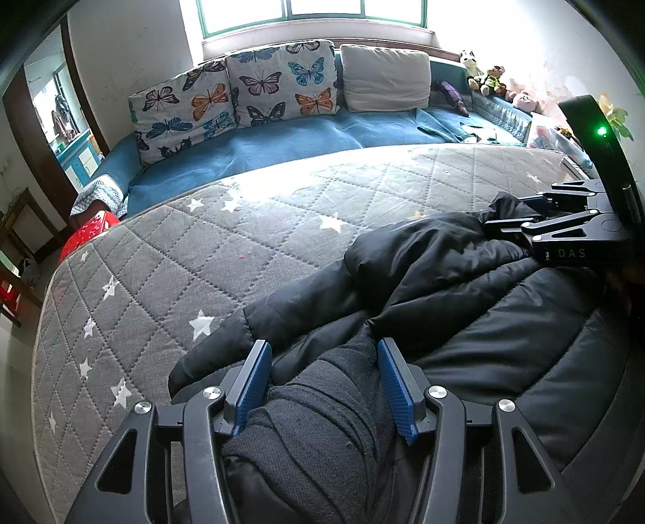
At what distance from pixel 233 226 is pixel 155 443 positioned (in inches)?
8.58

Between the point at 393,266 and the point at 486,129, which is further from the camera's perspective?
the point at 486,129

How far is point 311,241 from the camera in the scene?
215 millimetres

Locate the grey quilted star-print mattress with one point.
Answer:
[258, 193]

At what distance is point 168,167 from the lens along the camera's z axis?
3.348 ft

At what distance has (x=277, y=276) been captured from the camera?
7.76 inches

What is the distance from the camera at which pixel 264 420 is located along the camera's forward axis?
74mm

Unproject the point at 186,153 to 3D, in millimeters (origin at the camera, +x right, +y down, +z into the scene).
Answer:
(-753, -697, 1086)

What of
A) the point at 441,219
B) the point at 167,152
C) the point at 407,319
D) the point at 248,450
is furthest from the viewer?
the point at 167,152

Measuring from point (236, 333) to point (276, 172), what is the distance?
219 millimetres

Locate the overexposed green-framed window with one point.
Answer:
(315, 12)

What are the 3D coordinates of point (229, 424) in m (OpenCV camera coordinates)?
(-0.030, 0.047, 0.065)

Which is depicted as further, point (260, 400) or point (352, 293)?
point (352, 293)

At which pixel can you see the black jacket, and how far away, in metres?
[463,306], 0.125 metres

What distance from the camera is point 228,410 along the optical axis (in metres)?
0.069

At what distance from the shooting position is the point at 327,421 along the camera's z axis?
0.260ft

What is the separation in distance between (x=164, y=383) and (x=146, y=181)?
127.1 centimetres

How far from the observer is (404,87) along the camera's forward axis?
1.182 metres

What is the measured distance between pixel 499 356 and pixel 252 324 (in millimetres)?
144

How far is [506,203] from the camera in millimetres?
181
